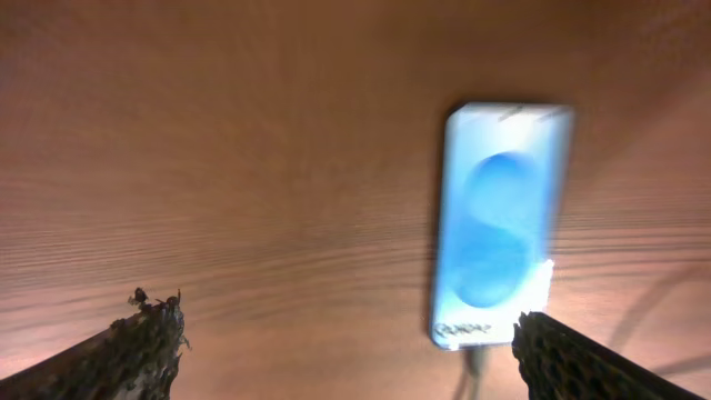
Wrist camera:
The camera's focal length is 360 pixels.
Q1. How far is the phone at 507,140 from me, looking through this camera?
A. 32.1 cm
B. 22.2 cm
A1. B

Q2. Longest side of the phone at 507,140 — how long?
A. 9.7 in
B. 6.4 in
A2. B

